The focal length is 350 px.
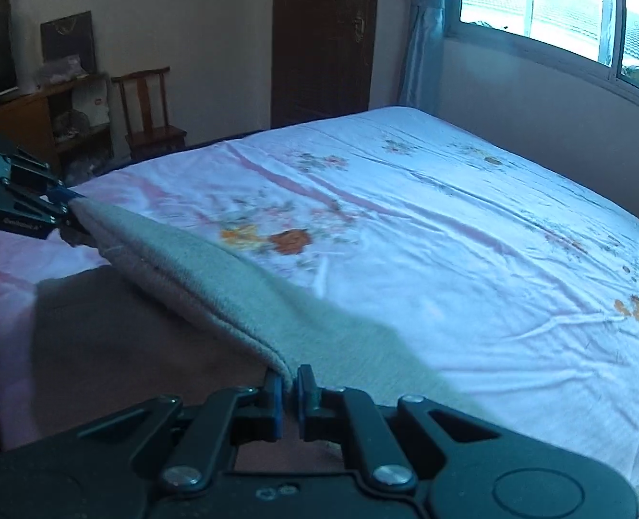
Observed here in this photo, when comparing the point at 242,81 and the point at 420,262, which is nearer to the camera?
the point at 420,262

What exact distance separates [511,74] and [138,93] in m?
1.934

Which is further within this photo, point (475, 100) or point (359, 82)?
point (359, 82)

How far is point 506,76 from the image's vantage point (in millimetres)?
1314

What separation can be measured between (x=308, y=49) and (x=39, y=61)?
5.184 ft

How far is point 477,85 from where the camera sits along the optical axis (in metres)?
1.422

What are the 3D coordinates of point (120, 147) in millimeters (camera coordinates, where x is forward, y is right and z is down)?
(1767, -1127, -672)

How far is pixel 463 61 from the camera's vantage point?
1421 mm

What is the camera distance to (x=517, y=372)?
0.311 meters

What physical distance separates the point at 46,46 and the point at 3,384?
184.4 cm

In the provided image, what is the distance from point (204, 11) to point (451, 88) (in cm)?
151.1

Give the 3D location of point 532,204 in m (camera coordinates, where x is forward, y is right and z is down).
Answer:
(0.685, 0.470, -0.129)

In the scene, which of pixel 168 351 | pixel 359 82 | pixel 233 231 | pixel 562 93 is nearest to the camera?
pixel 168 351

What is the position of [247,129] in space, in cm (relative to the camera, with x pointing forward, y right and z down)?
(243.8, -50.6, -94.6)

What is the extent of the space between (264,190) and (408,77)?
50.13 inches

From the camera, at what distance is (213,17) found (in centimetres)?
180.5

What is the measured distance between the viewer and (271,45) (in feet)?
7.162

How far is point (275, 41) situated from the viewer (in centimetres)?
214.7

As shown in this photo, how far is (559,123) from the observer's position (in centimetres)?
121.6

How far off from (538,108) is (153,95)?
201.1 cm

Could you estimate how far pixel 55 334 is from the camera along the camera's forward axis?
291 millimetres

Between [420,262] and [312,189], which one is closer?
[420,262]

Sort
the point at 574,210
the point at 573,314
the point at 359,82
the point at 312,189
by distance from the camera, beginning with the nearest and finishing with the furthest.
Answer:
the point at 573,314, the point at 312,189, the point at 574,210, the point at 359,82
